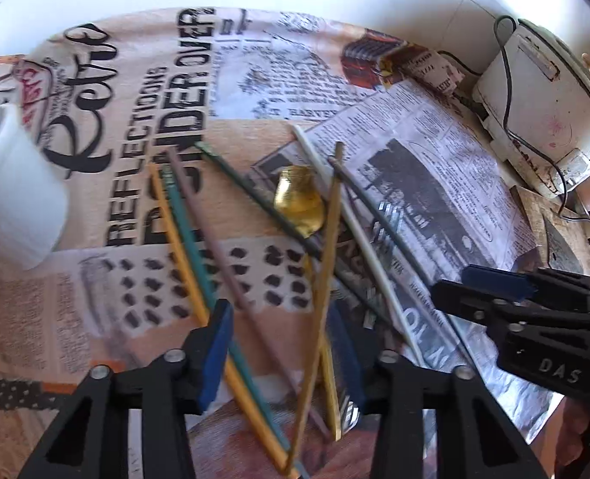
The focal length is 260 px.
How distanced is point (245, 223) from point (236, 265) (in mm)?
29

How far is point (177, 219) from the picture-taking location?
6.14 inches

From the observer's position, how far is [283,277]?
16.0 cm

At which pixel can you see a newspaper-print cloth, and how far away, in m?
[81, 307], 0.122 m

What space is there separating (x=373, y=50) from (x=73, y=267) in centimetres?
41.1

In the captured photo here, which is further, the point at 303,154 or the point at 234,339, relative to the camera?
the point at 303,154

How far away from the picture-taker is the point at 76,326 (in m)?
0.116

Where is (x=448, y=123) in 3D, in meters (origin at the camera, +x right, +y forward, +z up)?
(0.207, 0.282, 0.154)

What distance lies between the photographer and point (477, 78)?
318 millimetres

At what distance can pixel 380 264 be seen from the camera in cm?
17.7

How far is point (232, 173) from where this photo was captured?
176 mm

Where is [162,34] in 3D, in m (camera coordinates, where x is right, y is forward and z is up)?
(-0.149, 0.204, 0.238)

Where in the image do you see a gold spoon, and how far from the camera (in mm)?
(299, 200), 171 mm

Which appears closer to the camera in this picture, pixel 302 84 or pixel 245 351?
pixel 245 351

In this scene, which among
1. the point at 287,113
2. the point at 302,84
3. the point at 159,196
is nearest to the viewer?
the point at 159,196

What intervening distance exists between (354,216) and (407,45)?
28.5cm

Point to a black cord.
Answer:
[509,94]

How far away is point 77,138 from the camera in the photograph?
163mm

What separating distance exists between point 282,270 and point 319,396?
3.24 inches

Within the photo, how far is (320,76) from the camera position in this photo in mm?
252

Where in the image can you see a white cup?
[4,188]
